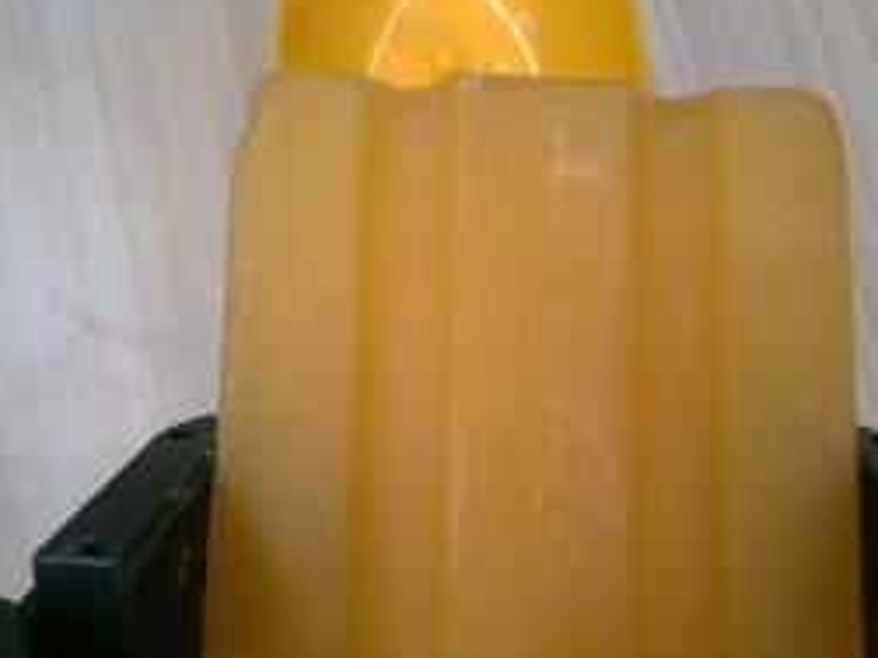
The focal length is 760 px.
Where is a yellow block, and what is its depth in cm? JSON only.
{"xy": [533, 607], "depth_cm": 7.7}
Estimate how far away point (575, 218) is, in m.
0.08
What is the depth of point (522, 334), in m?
0.08
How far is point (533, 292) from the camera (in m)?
0.08
